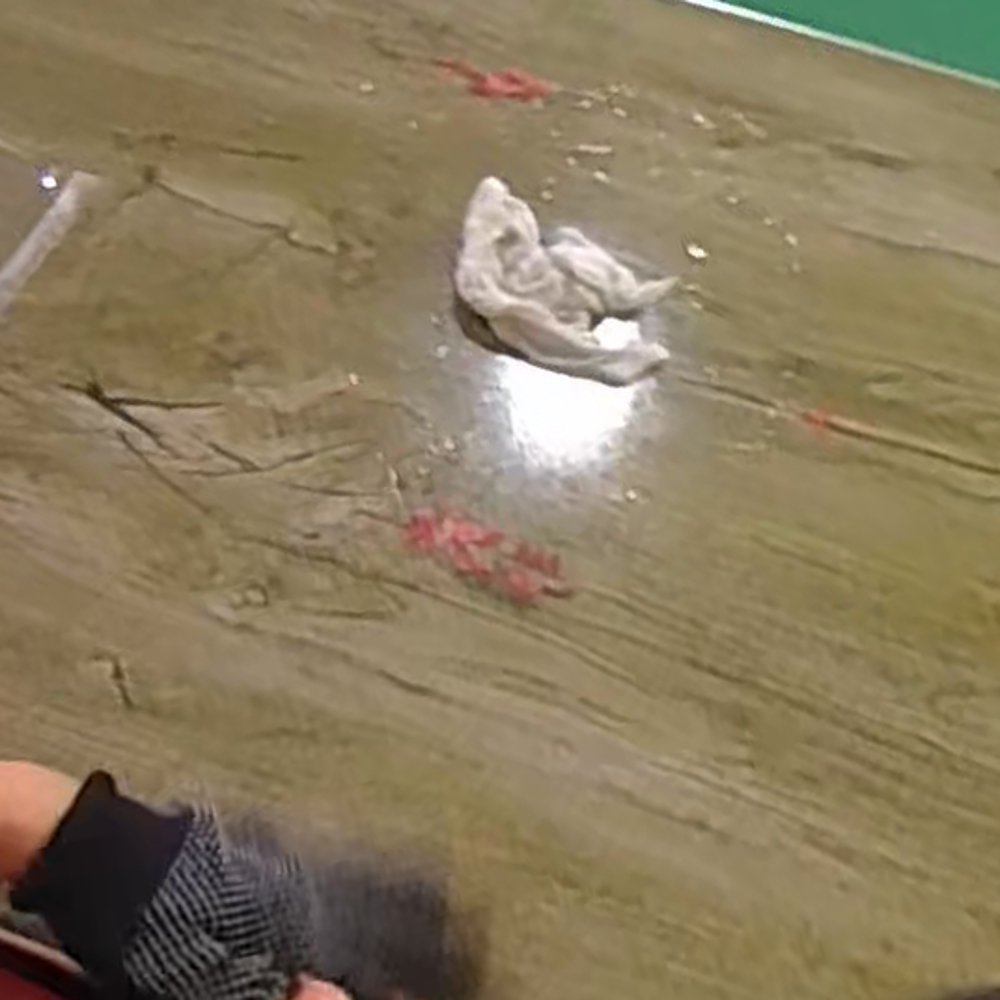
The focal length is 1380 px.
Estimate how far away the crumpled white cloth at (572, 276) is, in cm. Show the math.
Edges: (459, 236), (669, 357)
Real size ~ 11.4 cm
Apparent size = sqrt((669 - 459)**2 + (357 - 236)**2) = 242 px
Depth = focal length * real size / apparent size = 1380 * 11.4 / 242 = 65.0 cm
